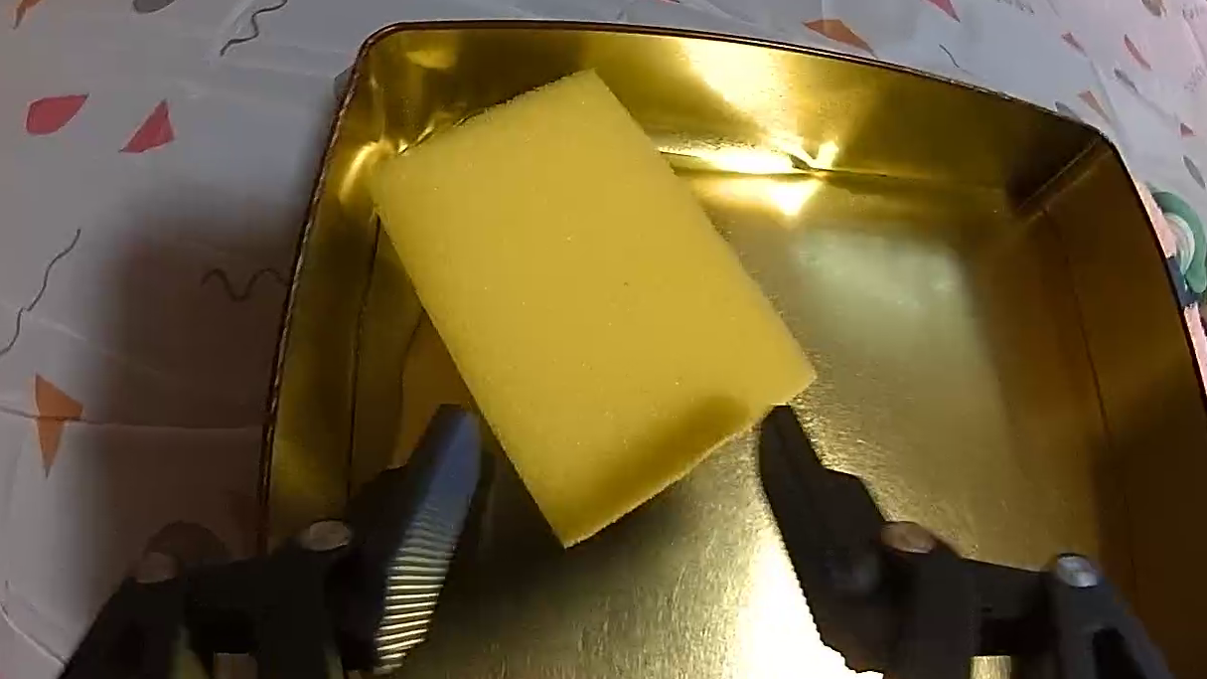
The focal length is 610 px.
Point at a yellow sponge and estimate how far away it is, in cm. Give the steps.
Pixel: (584, 289)
Opposite edges: (455, 368), (706, 214)
Size in the image = sqrt((706 - 455)^2 + (368 - 214)^2) = 294 px
Actual size: about 7.0 cm
Distance from the camera = focal length * actual size / size in the image = 610 * 7.0 / 294 = 14.5 cm
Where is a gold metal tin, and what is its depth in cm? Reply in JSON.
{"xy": [1115, 313], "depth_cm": 18.2}
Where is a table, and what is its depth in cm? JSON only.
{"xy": [130, 77], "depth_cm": 18.1}
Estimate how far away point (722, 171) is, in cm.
20.1
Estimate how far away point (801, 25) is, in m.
0.25
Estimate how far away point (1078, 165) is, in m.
0.20
